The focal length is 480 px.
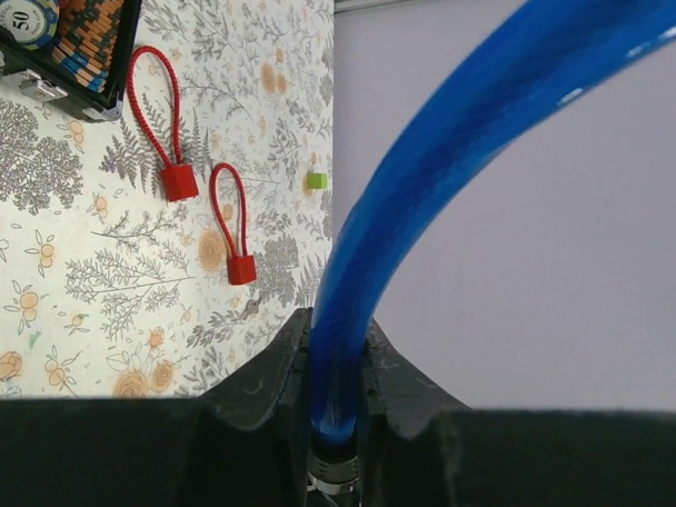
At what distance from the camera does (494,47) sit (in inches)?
2.44

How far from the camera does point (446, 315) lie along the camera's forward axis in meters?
0.836

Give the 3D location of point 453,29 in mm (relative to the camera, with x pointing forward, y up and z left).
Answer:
(834, 393, -202)

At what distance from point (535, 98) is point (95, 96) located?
341 millimetres

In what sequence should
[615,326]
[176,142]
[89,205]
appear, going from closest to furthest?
[89,205]
[176,142]
[615,326]

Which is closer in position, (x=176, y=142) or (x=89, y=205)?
(x=89, y=205)

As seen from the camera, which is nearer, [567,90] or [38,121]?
[567,90]

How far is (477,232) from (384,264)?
2.518 ft

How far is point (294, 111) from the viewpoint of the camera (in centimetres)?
71.8

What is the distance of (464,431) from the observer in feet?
0.108

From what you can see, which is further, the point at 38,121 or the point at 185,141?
the point at 185,141

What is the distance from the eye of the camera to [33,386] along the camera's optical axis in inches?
12.86

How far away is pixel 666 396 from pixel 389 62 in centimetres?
71.5

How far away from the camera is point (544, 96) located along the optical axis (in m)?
0.061

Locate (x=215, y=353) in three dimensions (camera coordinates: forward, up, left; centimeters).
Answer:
(53.0, -11.0, 13.6)

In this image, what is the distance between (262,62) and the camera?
2.069 ft

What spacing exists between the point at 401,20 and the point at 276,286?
1.800 ft

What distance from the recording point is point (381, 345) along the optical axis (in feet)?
0.349

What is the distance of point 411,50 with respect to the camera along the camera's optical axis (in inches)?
33.87

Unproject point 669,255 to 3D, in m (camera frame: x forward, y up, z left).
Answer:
(0.719, -0.003, -0.505)

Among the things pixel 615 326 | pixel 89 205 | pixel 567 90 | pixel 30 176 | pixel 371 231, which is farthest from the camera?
pixel 615 326

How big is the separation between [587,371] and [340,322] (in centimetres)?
79.2

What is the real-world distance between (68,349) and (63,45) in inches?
8.42
